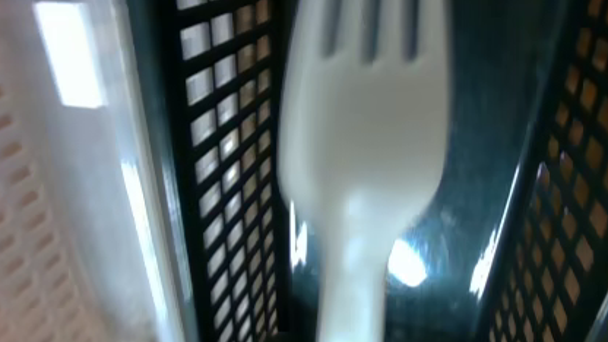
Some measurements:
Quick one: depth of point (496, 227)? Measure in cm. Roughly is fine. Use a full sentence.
The camera is separated from point (496, 227) by 20 centimetres.
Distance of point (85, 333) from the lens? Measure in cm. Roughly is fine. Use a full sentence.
In camera coordinates, point (85, 333) has a depth of 30 centimetres.
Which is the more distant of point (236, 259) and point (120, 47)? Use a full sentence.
Of the two, point (236, 259) and point (120, 47), the farther is point (236, 259).
